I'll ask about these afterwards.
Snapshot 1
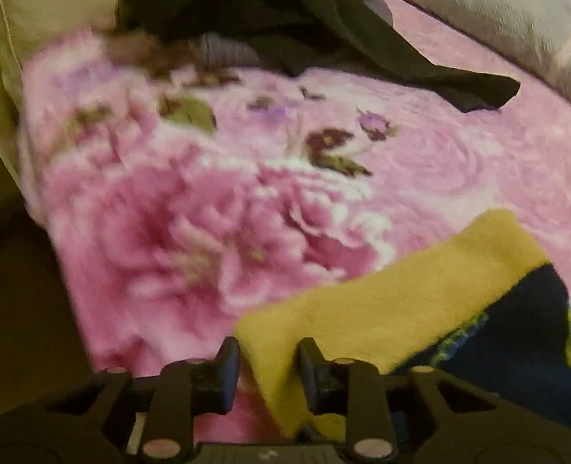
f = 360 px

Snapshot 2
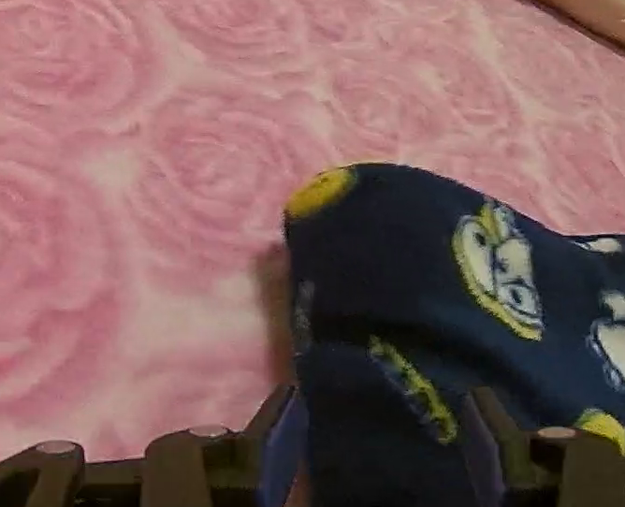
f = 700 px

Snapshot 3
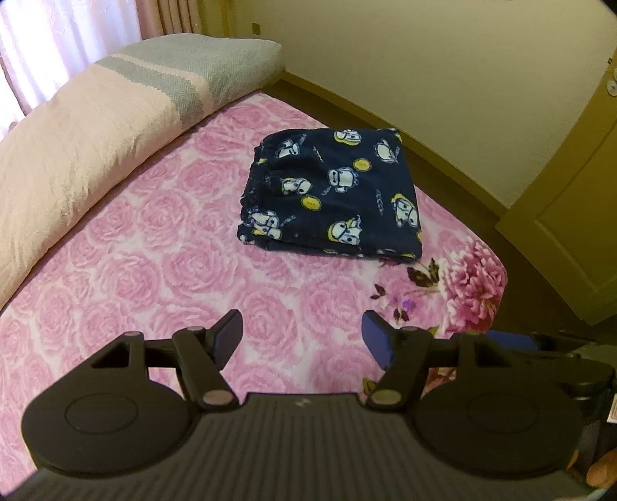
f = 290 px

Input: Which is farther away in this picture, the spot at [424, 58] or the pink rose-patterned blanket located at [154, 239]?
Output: The spot at [424, 58]
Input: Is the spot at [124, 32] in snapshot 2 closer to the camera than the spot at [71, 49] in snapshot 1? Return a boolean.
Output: True
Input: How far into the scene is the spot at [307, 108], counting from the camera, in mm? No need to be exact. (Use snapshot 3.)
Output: 1608 mm
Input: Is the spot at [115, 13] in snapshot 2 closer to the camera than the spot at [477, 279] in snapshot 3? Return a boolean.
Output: True
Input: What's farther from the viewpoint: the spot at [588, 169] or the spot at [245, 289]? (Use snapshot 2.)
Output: The spot at [588, 169]
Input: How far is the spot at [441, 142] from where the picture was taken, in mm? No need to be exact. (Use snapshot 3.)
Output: 1308 mm
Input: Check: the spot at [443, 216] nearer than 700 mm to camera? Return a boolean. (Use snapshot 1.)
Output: True
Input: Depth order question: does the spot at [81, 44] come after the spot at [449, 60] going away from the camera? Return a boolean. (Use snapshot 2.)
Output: False
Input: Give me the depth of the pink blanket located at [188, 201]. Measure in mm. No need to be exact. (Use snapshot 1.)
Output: 252 mm
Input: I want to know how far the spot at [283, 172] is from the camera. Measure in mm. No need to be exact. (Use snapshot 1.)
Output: 277 mm
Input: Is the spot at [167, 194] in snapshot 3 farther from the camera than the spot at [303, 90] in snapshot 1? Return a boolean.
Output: True
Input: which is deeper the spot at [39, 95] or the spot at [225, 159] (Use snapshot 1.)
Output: The spot at [39, 95]
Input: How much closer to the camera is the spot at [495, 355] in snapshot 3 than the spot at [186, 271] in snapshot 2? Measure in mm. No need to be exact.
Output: 203 mm
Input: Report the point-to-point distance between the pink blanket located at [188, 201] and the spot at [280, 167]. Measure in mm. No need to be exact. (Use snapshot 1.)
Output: 76 mm
